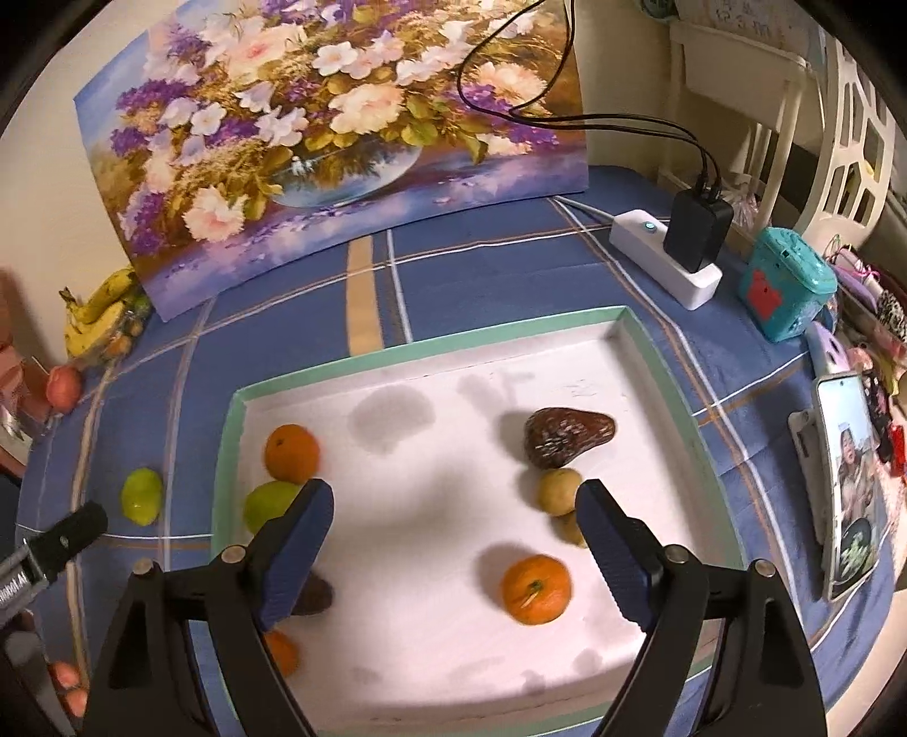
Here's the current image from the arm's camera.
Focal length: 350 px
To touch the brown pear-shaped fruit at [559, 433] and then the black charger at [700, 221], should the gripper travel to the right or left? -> right
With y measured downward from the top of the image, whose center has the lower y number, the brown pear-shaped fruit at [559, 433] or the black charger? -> the black charger
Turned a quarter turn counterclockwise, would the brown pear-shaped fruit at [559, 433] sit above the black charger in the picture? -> no
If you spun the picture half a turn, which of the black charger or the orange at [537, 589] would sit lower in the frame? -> the black charger
